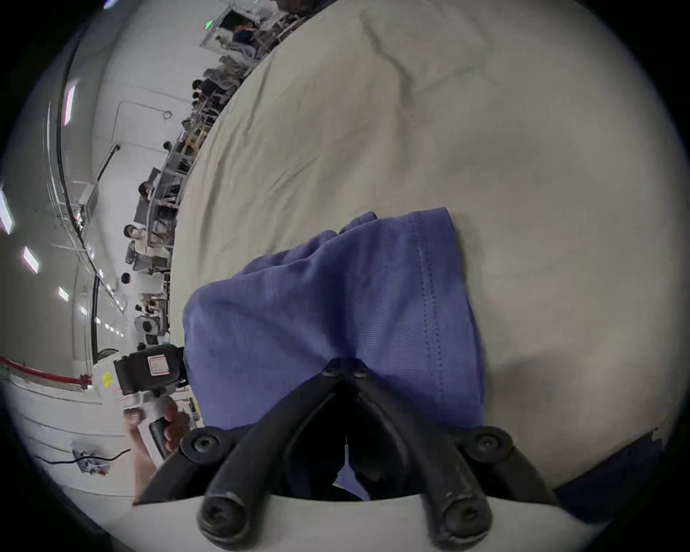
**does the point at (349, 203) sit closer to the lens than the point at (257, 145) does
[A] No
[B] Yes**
B

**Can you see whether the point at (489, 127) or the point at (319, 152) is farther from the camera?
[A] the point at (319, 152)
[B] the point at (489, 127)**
A

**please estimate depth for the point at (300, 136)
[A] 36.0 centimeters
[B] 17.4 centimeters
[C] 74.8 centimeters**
B

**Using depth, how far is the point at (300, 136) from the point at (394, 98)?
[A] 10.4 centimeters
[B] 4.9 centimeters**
A

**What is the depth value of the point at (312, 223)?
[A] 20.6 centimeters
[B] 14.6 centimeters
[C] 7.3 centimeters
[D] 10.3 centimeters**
B

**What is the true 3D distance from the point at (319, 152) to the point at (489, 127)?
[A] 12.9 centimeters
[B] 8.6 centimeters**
A

